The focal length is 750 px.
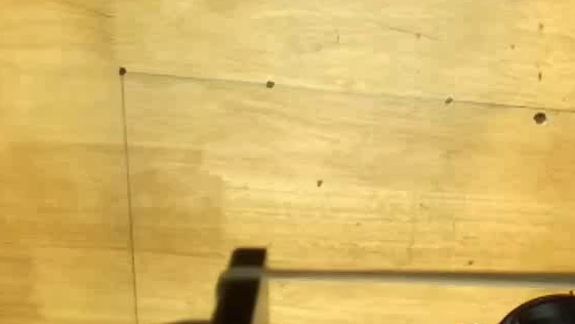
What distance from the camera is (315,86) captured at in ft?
1.739

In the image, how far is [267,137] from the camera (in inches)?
21.69

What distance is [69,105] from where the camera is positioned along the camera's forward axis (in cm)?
54.2

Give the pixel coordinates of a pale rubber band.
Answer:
(426, 278)

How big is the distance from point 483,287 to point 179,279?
0.818 feet

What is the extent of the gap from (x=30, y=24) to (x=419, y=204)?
30.7 cm

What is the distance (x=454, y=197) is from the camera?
1.877ft

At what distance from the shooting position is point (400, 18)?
0.504 m

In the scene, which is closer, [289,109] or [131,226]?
[289,109]

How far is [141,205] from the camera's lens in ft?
1.911

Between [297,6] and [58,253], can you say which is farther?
[58,253]

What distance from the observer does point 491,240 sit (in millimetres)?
592

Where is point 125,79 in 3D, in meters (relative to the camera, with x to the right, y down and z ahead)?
(-0.112, -0.057, 0.531)

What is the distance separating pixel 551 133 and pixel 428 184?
3.83 inches

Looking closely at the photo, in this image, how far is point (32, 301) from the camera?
631 mm

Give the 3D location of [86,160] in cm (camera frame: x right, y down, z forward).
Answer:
(-14.8, -0.1, 56.4)

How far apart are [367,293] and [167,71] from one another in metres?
0.245

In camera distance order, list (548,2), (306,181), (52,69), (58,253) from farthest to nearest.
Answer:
(58,253) → (306,181) → (52,69) → (548,2)
